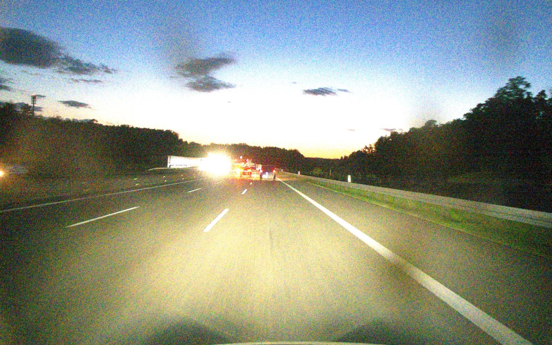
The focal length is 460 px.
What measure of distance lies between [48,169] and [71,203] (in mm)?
51869

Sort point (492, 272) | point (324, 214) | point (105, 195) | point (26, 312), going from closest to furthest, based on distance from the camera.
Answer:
1. point (26, 312)
2. point (492, 272)
3. point (324, 214)
4. point (105, 195)

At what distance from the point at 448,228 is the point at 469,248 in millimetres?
3487

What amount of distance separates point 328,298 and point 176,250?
404cm

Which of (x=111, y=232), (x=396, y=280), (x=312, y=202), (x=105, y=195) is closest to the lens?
(x=396, y=280)

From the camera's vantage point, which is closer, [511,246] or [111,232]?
[511,246]

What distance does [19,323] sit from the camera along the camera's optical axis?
455 cm

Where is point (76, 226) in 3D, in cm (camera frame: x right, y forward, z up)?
(-522, 1191, -139)

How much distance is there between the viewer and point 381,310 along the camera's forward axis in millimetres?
5283

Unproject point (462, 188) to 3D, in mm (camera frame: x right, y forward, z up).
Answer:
(12352, 31524, -1216)

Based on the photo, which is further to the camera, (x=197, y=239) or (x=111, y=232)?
(x=111, y=232)

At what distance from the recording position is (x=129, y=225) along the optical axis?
1235cm

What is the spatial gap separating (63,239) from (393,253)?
678 cm

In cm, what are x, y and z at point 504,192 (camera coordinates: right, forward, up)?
(1349, 2800, -132)

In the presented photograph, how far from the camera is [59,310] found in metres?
5.02

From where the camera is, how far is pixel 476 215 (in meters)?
15.1

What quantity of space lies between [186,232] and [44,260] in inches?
157

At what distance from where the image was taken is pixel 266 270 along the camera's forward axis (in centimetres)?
720

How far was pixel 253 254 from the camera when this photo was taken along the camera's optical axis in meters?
8.57

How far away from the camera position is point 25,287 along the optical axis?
19.4 feet

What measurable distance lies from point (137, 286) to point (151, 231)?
550cm

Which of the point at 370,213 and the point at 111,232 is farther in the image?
the point at 370,213

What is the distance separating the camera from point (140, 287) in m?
6.07
